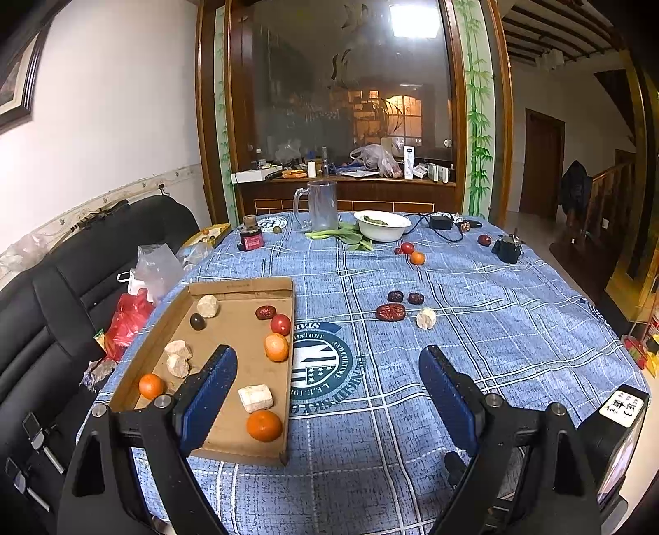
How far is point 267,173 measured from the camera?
125.0 centimetres

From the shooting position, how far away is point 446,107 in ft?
3.196

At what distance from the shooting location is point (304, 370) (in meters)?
0.295

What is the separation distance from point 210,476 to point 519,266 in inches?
26.99

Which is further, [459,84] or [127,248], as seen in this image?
[127,248]

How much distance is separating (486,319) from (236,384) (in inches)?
14.88

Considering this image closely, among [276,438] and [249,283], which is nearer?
[276,438]

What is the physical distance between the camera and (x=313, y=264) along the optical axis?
1.731 feet

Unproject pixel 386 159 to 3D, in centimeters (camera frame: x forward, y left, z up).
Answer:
(108.3, -27.3, 55.6)

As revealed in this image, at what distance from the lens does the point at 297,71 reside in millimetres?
1060

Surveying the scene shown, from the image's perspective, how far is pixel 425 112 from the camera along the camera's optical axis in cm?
102.5

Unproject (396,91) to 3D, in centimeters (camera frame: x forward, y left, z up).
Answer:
(100.3, -34.3, 94.7)

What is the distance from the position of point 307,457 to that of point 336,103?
142.7 cm

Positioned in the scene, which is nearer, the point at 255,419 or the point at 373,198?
the point at 255,419

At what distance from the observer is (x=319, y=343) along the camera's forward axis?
0.336 metres

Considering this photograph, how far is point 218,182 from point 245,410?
1609 millimetres

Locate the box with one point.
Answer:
(230, 449)

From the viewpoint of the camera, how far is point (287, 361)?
0.305m
